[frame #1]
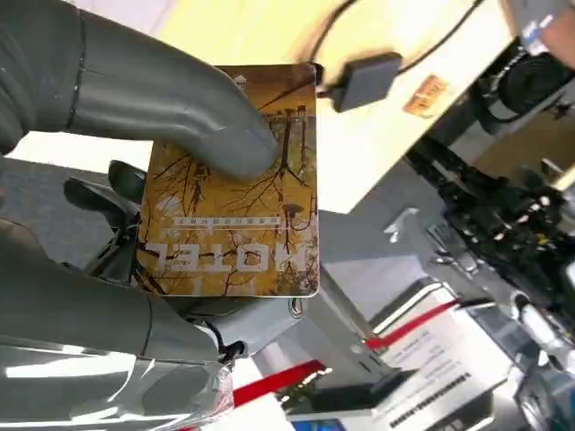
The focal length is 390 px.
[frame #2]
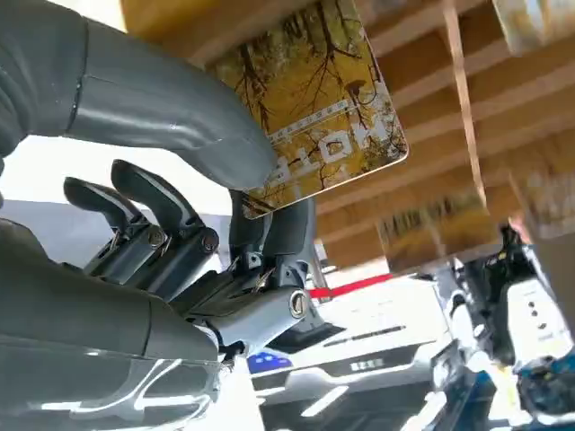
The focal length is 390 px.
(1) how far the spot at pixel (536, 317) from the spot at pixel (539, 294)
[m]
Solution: 0.10
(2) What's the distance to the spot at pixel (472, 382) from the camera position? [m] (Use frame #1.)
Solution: 6.91
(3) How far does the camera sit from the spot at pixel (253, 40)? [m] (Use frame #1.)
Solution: 0.29
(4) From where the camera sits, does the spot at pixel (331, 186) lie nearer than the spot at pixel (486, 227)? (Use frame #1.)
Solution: yes
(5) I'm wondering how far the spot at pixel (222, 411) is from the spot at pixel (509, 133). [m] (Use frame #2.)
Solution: 3.75
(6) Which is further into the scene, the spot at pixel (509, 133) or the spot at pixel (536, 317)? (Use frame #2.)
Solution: spot at pixel (536, 317)
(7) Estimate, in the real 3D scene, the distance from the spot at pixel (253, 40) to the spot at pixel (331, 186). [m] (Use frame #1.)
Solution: 0.29
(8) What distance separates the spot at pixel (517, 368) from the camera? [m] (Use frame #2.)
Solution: 1.84
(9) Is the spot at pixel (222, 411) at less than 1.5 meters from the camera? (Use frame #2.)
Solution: no
